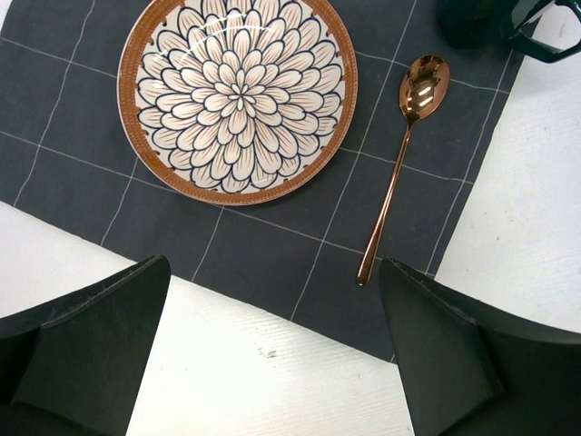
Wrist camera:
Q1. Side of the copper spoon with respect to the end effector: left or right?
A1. Right

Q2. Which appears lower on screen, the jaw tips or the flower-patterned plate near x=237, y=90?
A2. The jaw tips

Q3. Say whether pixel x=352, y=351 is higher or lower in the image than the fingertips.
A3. Lower

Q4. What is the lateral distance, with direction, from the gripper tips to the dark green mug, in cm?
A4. Right by 14.8 cm

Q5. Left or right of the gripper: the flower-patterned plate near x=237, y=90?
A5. Left

